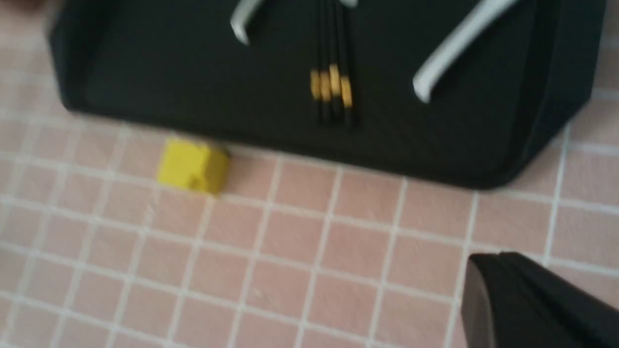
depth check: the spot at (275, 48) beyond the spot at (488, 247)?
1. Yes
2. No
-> 1
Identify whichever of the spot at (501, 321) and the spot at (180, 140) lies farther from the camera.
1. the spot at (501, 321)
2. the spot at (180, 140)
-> 2
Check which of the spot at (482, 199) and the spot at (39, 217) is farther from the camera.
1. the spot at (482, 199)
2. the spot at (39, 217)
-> 2
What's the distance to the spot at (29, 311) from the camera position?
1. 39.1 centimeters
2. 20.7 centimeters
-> 1
